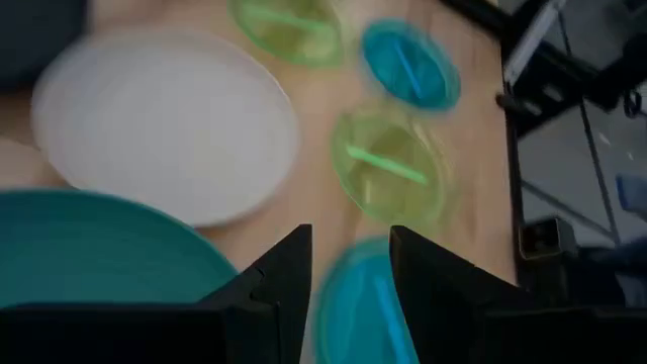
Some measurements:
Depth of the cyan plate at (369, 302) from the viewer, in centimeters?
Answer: 27.2 centimeters
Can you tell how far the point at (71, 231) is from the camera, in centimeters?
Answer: 18.8 centimeters
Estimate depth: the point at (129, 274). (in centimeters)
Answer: 19.9 centimeters
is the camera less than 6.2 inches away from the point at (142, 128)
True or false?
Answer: false
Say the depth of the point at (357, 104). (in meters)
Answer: 0.378 meters
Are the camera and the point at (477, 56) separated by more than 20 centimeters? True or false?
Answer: true
